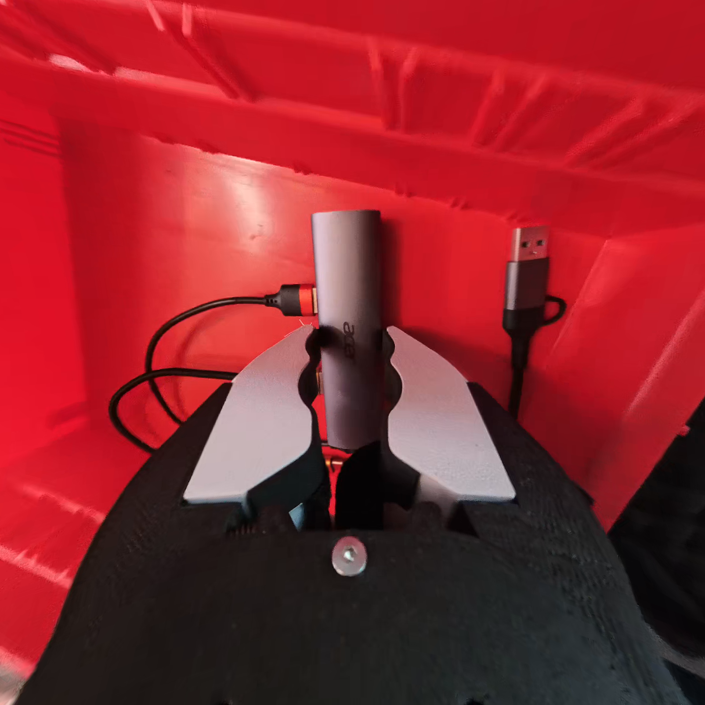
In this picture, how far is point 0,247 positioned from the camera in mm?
141

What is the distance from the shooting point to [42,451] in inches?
6.85

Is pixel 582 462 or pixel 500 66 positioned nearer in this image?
pixel 500 66

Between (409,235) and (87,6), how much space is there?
0.363 ft

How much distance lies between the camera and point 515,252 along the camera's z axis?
0.399ft

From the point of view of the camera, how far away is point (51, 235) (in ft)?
0.522

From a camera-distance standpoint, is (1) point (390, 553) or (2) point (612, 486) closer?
(1) point (390, 553)

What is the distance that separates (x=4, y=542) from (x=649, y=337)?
27.5cm

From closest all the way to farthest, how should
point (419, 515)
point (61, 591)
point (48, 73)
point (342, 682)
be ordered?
1. point (342, 682)
2. point (419, 515)
3. point (48, 73)
4. point (61, 591)

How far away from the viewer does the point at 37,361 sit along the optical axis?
163mm

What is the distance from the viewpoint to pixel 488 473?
0.218 ft

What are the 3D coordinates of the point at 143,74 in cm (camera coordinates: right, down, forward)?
(-6.3, -8.4, 8.9)

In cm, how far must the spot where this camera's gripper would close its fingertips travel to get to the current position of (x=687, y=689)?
26.8

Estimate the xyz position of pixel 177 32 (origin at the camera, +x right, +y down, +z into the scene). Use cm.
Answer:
(-3.9, -7.1, 6.6)

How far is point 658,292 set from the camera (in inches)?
3.56

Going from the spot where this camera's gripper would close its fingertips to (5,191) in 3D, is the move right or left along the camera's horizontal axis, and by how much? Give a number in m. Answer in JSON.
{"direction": "left", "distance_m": 0.162}

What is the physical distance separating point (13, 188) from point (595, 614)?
251mm

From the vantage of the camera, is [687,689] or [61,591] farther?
[687,689]

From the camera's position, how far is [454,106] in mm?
67

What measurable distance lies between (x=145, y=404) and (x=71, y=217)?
0.115m

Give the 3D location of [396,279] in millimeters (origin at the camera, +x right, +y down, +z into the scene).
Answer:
(21, -35, 140)

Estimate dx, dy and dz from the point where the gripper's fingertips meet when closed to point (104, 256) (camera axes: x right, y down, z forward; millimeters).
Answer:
(-140, -45, 24)

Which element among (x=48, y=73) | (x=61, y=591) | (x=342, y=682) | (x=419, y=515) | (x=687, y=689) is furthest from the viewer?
(x=687, y=689)

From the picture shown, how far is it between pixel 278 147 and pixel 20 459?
21.5cm

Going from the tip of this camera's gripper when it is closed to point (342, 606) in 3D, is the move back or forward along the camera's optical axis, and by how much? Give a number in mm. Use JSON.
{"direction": "back", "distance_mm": 100}

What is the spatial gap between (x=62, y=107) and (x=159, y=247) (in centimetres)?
6.2

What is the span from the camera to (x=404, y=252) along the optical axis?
136mm
